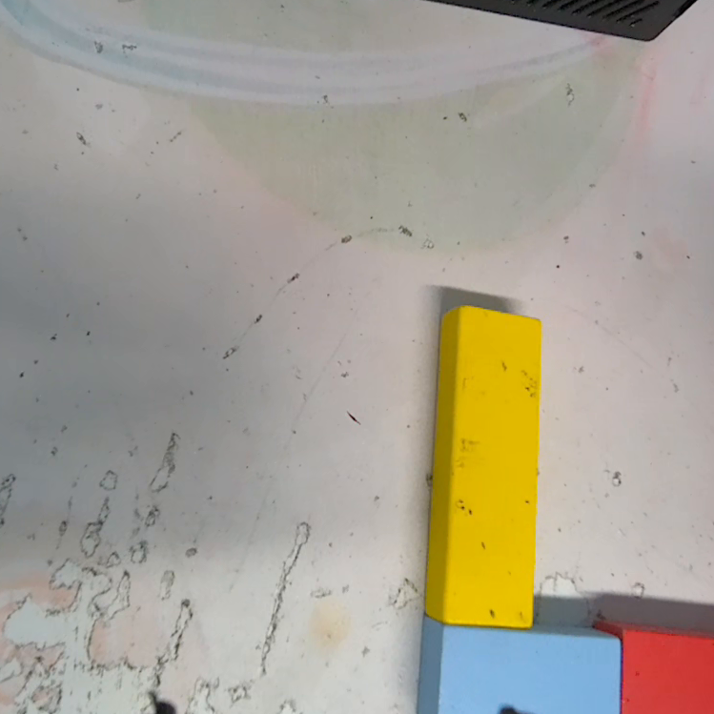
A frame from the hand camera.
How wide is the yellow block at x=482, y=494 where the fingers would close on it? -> approx. 3.3 centimeters
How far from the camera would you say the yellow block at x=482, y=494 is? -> approx. 19.4 centimeters
